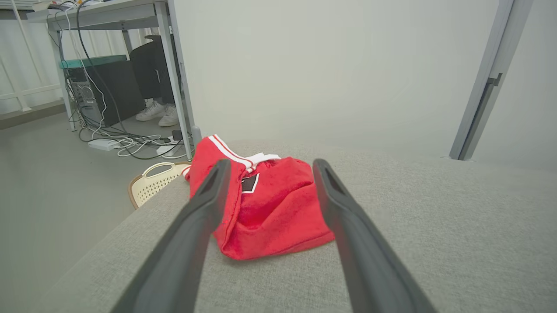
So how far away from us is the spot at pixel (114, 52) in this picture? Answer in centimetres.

Approximately 233.2 centimetres.

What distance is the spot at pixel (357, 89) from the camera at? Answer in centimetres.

Approximately 66.4 centimetres.

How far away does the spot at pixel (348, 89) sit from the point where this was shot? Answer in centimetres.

Approximately 67.3 centimetres.

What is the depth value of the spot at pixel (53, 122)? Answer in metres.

Approximately 1.833 metres.

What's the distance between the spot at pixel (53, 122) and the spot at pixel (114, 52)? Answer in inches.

Approximately 40.3 inches.

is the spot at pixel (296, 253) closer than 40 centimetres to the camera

Yep.

